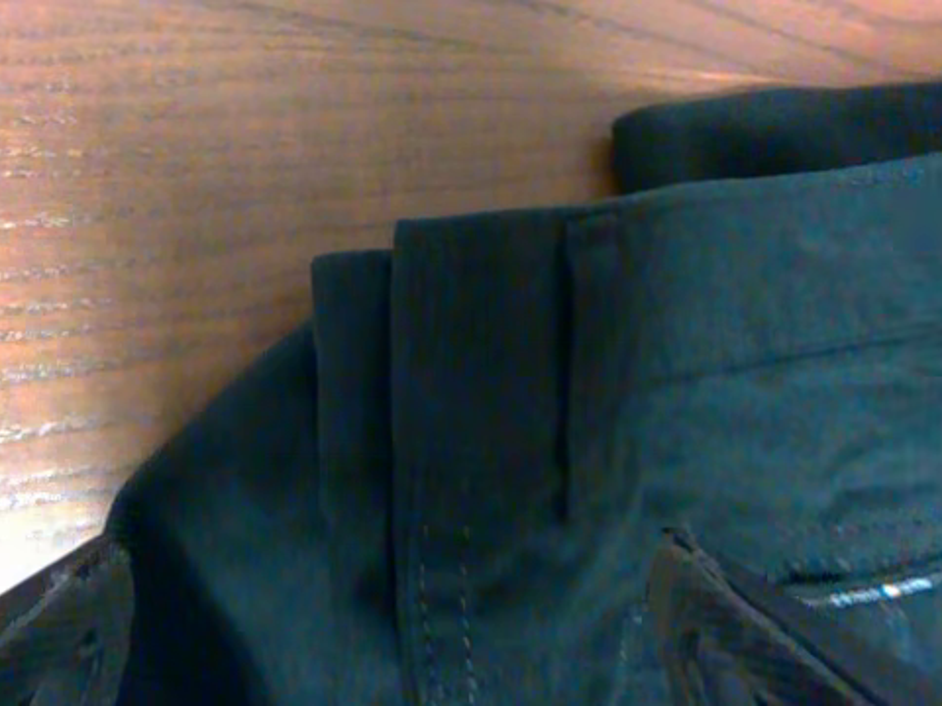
Query: How far should the end effector advance along its axis to be level with the black garment at pixel (383, 444) (centimeters)?
Result: about 2.6 cm
Query: Estimate the vertical offset, in the end effector's frame, from the end-effector axis to the black garment at pixel (383, 444). Report lengths in centimeters.
Result: 0.8 cm up
